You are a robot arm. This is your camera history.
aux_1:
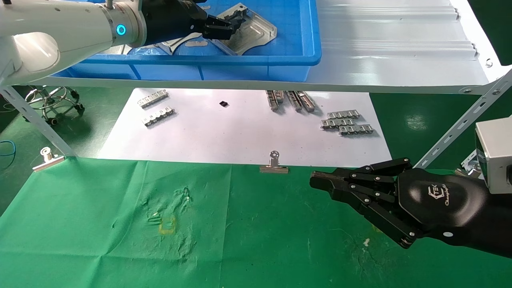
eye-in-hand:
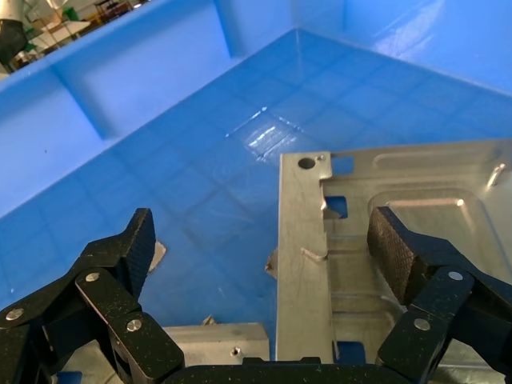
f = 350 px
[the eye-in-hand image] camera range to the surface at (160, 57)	24.0cm
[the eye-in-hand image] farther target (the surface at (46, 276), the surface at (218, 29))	The surface at (218, 29)
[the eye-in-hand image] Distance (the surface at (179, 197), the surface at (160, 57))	10.4cm
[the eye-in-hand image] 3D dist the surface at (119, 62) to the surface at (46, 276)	14.2cm
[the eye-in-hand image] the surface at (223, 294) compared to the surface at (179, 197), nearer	The surface at (223, 294)
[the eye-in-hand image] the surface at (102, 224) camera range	20.6cm
